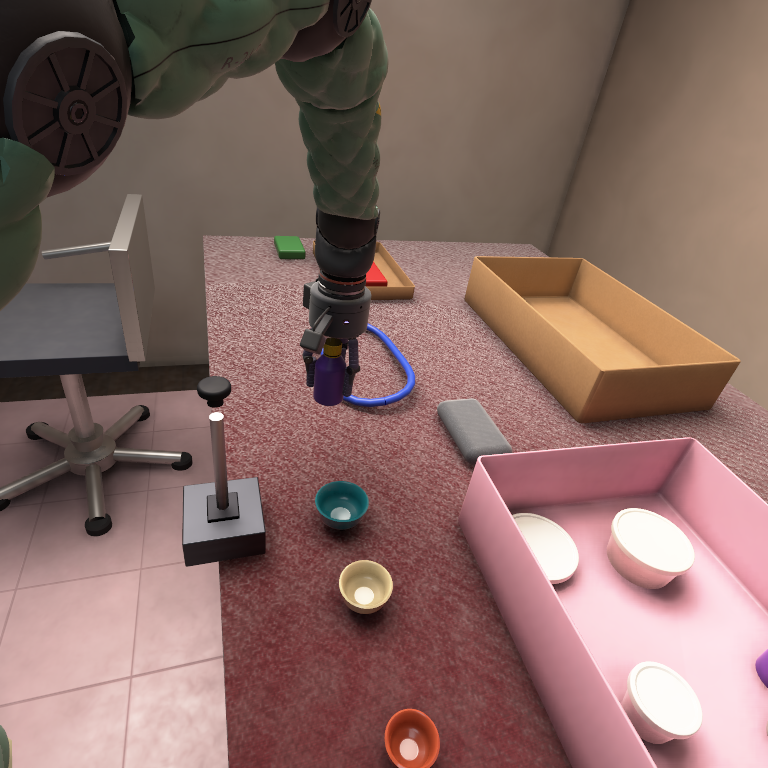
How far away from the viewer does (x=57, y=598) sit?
132.2 cm

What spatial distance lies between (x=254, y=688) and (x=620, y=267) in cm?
203.7

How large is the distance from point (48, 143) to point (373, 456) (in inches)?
28.42

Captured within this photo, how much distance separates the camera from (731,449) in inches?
39.52

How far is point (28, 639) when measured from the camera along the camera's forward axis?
1.23 m

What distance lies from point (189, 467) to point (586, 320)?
137.6cm

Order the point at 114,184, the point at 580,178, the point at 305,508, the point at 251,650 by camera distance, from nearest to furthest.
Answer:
the point at 251,650, the point at 305,508, the point at 114,184, the point at 580,178

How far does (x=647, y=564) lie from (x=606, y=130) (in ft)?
6.53

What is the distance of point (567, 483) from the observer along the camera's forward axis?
77.5cm

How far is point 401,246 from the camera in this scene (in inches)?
68.13

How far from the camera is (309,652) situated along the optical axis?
22.47 inches

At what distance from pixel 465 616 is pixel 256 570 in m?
0.27

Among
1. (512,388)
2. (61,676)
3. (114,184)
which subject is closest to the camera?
(512,388)

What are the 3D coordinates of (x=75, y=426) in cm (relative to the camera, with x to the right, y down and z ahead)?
(-97.1, 13.4, 158.3)

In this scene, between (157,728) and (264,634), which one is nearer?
(264,634)

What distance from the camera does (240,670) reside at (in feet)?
1.79

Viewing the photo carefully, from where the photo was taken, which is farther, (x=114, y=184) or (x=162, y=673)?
(x=114, y=184)

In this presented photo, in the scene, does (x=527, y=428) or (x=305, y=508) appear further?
(x=527, y=428)

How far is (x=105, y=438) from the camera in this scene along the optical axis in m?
1.70

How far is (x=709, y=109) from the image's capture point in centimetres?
164.9

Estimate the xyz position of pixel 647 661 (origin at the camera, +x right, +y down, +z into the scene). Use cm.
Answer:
(32.0, 33.7, 61.0)

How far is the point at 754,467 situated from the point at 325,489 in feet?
2.72

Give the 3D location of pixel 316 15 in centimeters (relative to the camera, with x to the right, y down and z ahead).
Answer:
(-3.5, -19.1, 26.0)
